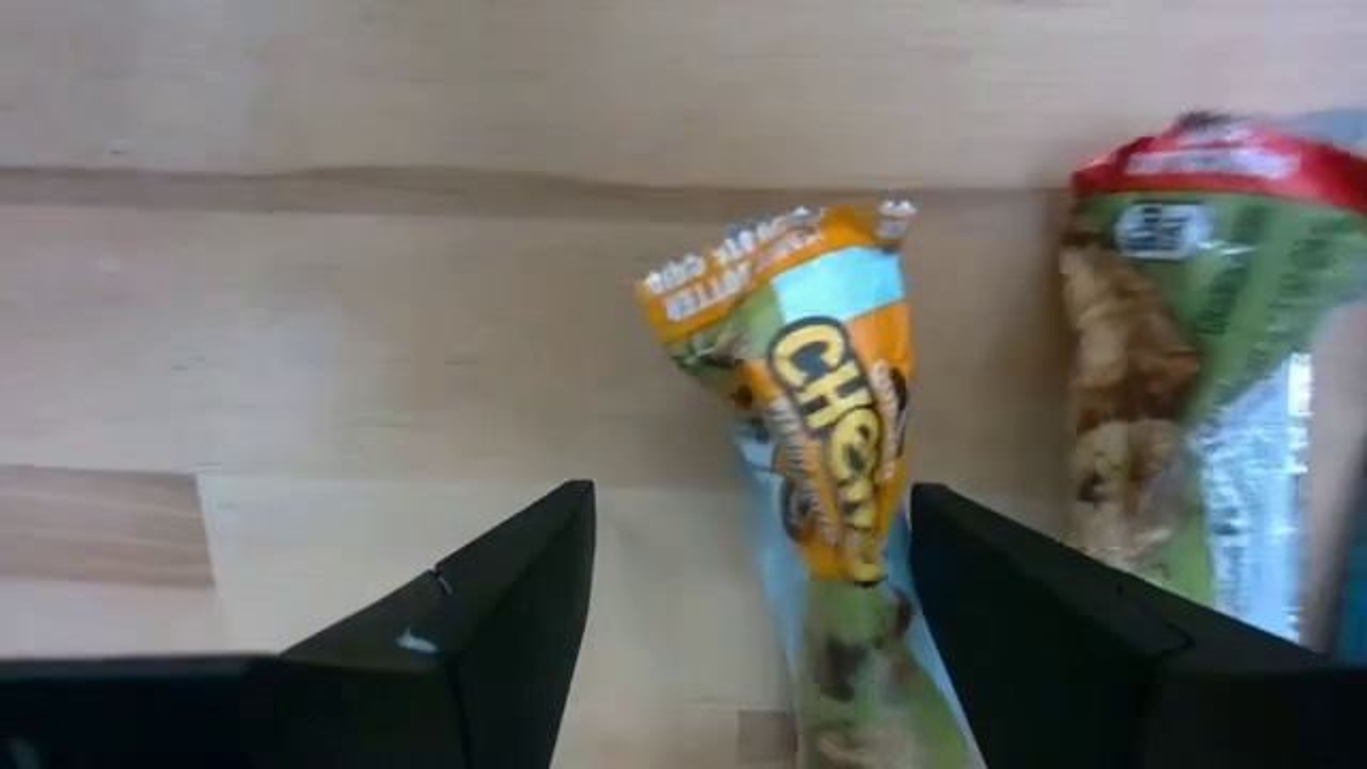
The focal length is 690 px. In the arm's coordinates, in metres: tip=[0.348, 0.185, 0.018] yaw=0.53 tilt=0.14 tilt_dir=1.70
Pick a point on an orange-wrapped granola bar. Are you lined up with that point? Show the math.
Orange-wrapped granola bar: at (823, 503)
Where the gripper would land: (753, 511)
Offset right in the picture ≈ 0.006 m
Offset up in the picture ≈ 0.009 m
Picture right, in the arm's axes = (cos(yaw), sin(yaw)) = (cos(0.53), sin(0.53)) = (0.863, 0.506)
Picture up, in the arm's axes = (-sin(yaw), cos(yaw)) = (-0.506, 0.863)
Move = offset right * picture right + offset up * picture up = 0.006 * (0.863, 0.506) + 0.009 * (-0.506, 0.863) = (0.001, 0.011) m
Target = tip + move = (0.348, 0.185) + (0.001, 0.011) = (0.349, 0.196) m
Distance to move = sqrt(0.001^2 + 0.011^2) = 0.011 m
Lined up (within 0.02 m)? 0.011 < 0.02, so yes
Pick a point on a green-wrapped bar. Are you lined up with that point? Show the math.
Green-wrapped bar: at (1186, 364)
Where the gripper would land: (753, 511)
Offset right in the picture ≈ 0.059 m
Offset up in the picture ≈ 0.026 m
Picture right, in the arm's axes = (cos(yaw), sin(yaw)) = (cos(0.53), sin(0.53)) = (0.863, 0.506)
Picture up, in the arm's axes = (-sin(yaw), cos(yaw)) = (-0.506, 0.863)
Move = offset right * picture right + offset up * picture up = 0.059 * (0.863, 0.506) + 0.026 * (-0.506, 0.863) = (0.038, 0.052) m
Target = tip + move = (0.348, 0.185) + (0.038, 0.052) = (0.386, 0.237) m
Distance to move = sqrt(0.038^2 + 0.052^2) = 0.064 m
Lined up (within 0.02 m)? 0.064 >= 0.02, so no
